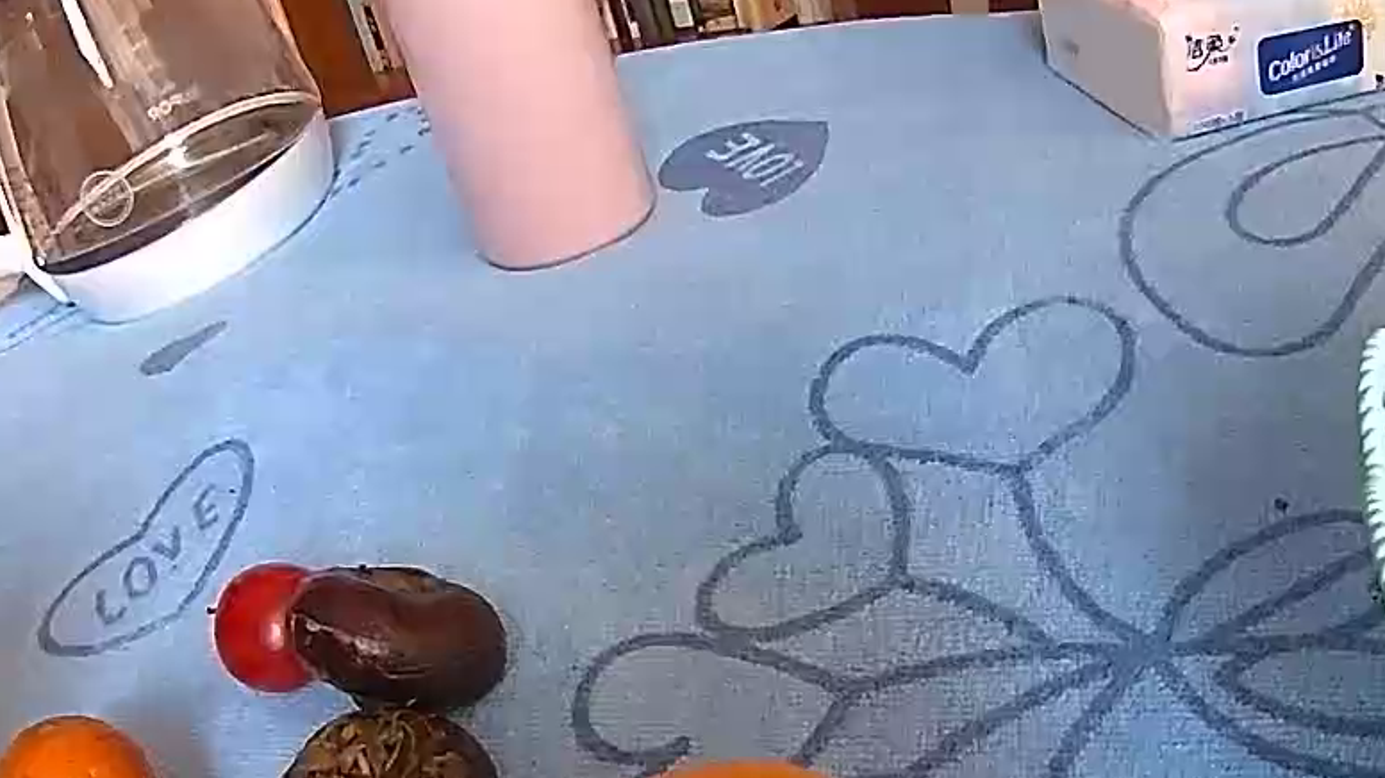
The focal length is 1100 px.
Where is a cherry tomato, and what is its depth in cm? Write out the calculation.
Location: (252, 614)
Opposite edges: (263, 564), (263, 691)
Apparent size = 691 - 564 = 127 px
Real size ≈ 2.7 cm
Distance = focal length * real size / apparent size = 1100 * 2.7 / 127 = 23.4 cm
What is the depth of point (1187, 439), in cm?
21.6
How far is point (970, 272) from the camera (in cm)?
28.1
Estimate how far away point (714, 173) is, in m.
0.38
